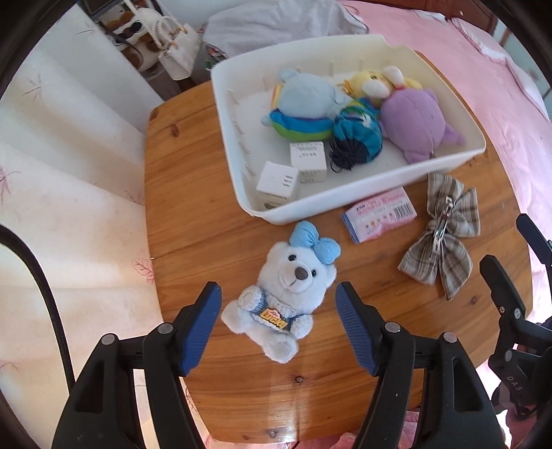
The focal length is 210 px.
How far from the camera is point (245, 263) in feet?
0.836

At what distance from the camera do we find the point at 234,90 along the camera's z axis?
271 millimetres

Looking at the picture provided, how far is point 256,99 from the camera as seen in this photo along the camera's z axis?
295mm

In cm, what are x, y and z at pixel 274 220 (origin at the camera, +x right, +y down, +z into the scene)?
(-0.3, -1.0, 21.6)

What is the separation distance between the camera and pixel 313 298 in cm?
18.7

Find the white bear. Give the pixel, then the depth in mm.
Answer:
(286, 294), 183 mm

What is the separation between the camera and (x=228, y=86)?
259 mm

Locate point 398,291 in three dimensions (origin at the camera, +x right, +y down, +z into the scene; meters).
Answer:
(0.148, 0.074, 0.220)

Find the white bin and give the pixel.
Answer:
[431, 169]

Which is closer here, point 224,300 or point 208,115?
point 224,300

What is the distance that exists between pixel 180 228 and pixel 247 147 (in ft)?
0.482

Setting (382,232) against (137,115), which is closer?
(382,232)

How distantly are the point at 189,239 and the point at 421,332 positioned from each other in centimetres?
33.7

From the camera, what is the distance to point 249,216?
0.265 meters

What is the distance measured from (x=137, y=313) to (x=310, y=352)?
0.236 metres

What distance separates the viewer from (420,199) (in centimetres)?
23.4

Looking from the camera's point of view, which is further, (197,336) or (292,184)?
(292,184)

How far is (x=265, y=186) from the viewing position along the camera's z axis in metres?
0.198

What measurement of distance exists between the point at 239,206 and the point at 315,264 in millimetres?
128

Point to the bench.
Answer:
(193, 214)
